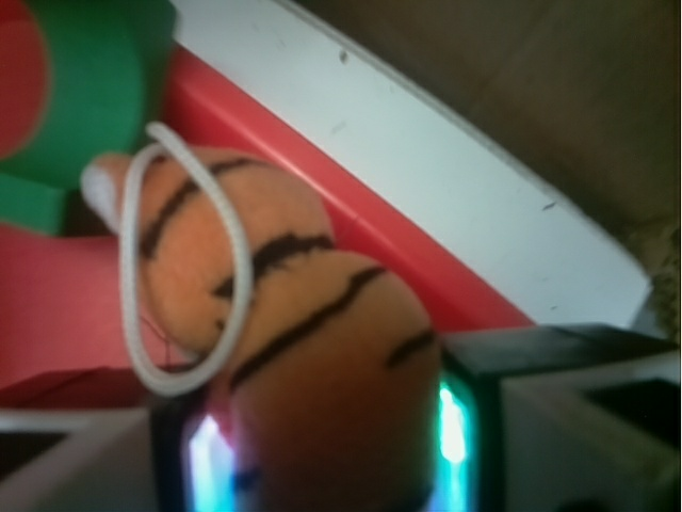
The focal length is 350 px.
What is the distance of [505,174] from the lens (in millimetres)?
114

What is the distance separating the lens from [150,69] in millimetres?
83

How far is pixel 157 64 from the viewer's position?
0.275ft

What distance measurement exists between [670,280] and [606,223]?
29mm

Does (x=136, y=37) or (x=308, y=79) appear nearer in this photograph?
(x=136, y=37)

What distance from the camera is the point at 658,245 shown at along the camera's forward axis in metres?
0.106

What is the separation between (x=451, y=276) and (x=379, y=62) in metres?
0.078

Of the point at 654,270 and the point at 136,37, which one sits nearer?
the point at 136,37

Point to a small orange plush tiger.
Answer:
(288, 320)

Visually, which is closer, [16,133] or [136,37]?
[136,37]

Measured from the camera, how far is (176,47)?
0.089m

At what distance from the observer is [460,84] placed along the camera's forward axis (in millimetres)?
116

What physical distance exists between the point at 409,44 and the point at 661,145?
3.23 inches

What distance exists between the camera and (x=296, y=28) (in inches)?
4.63

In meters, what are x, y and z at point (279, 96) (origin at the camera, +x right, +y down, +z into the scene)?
(-0.014, -0.054, 0.114)

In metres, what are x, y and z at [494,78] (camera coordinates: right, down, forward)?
(0.054, -0.058, 0.107)

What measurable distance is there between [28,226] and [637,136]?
152 millimetres

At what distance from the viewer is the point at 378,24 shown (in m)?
0.117
